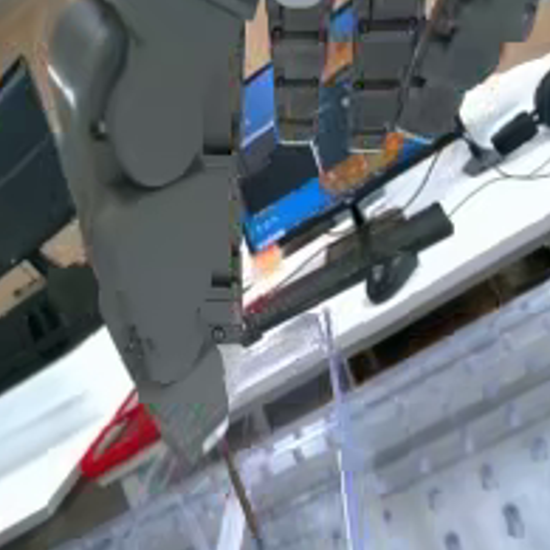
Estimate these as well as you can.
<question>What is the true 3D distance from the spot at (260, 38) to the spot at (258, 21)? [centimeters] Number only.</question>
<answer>8.3</answer>
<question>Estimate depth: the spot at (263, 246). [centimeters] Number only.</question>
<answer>99.3</answer>
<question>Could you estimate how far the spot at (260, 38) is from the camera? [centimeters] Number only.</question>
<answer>253.2</answer>
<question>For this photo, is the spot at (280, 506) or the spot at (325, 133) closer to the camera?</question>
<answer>spot at (280, 506)</answer>
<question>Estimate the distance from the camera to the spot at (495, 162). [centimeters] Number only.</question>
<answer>88.2</answer>
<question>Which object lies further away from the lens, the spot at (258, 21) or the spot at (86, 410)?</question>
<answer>spot at (258, 21)</answer>
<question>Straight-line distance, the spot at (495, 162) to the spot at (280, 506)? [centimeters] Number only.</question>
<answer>87.7</answer>
